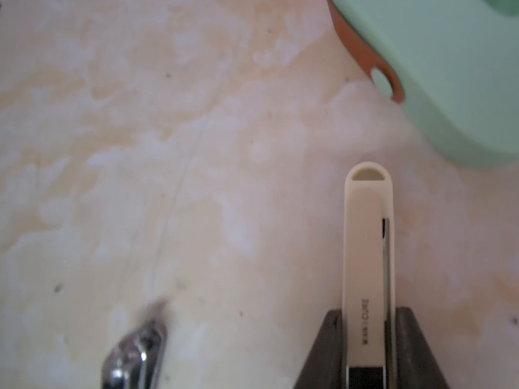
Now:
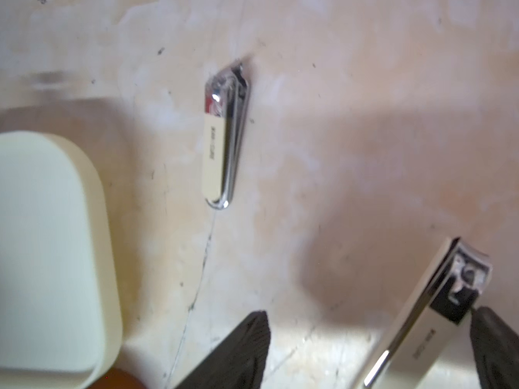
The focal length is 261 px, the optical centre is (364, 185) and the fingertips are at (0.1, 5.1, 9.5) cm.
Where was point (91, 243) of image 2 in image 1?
out of view
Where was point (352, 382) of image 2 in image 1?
out of view
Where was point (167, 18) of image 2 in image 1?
[69, 249]
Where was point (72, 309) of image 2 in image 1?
out of view
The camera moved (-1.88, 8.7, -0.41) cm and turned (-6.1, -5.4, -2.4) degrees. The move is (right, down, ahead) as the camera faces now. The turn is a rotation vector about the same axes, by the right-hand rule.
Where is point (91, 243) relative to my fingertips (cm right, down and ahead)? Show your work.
Match in image 1: out of view, so can't triangulate
Depth: about 12.1 cm
Right of the camera: about -12.7 cm
Down from the camera: about 2.5 cm
From the fingertips = (right, down, depth) - fingertips = (-12.7, 2.5, 12.1) - (0.1, 5.1, 9.5) = (-12.8, -2.6, 2.6) cm
Between the fingers? no
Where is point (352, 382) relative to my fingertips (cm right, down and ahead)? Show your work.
Match in image 1: out of view, so can't triangulate
Depth: about 11.4 cm
Right of the camera: about -0.5 cm
Down from the camera: about 8.1 cm
From the fingertips = (right, down, depth) - fingertips = (-0.5, 8.1, 11.4) - (0.1, 5.1, 9.5) = (-0.6, 3.0, 1.9) cm
Between the fingers? no
